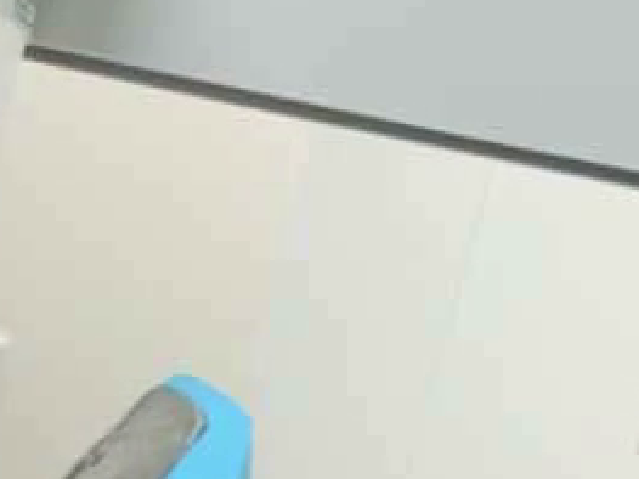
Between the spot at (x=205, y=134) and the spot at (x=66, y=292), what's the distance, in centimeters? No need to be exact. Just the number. 20
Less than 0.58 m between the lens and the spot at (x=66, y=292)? No.
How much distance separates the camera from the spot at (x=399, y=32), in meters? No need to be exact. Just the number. 0.18
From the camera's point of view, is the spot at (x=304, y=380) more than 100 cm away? No.
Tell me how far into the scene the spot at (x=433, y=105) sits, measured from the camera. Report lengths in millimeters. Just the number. 180
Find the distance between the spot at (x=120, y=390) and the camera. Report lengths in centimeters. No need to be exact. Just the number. 99
